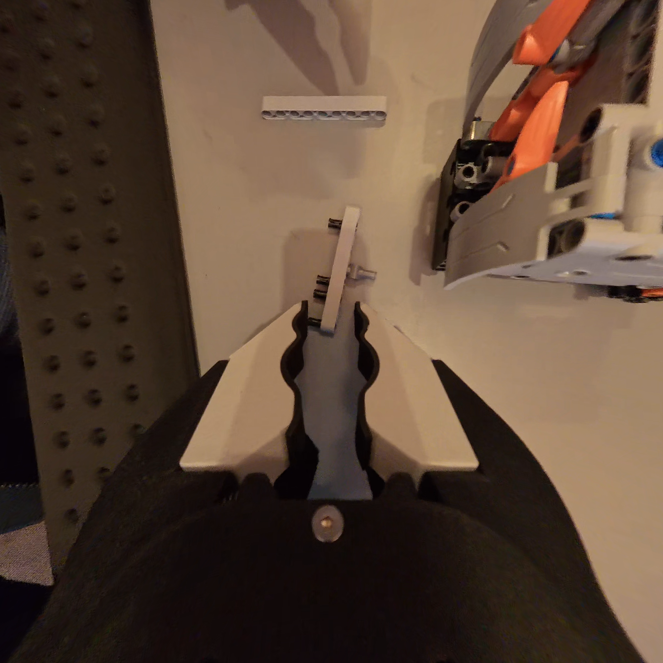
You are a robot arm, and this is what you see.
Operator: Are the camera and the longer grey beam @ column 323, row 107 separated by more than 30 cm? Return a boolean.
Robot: False
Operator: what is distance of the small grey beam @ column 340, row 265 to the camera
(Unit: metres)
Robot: 0.153
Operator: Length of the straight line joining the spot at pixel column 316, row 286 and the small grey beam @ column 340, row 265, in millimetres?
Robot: 19
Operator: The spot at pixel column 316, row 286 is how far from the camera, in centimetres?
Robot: 16.1
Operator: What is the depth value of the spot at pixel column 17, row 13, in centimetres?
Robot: 15.6
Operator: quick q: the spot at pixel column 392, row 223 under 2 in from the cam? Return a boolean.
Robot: False
